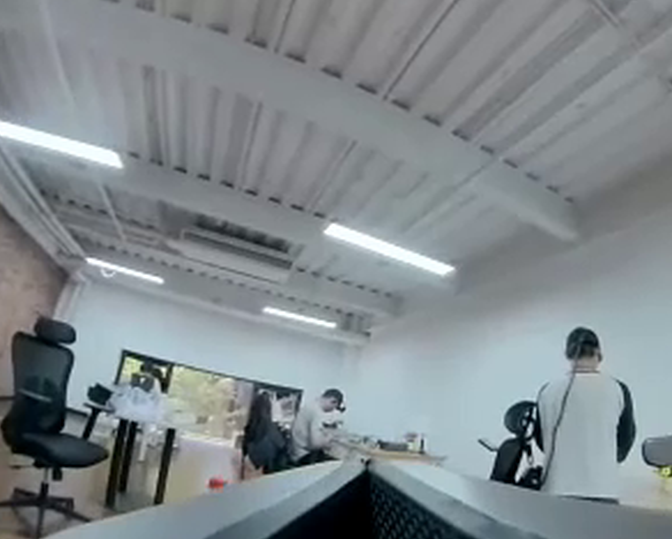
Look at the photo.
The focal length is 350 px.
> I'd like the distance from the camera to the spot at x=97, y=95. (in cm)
approx. 241.7 cm
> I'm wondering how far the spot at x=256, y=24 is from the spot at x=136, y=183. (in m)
approx. 2.043 m
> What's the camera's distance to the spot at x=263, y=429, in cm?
approx. 274.8 cm
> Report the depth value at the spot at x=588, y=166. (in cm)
approx. 220.3 cm
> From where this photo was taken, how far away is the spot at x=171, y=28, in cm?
approx. 175.7 cm
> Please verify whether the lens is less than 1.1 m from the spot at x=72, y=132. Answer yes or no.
no
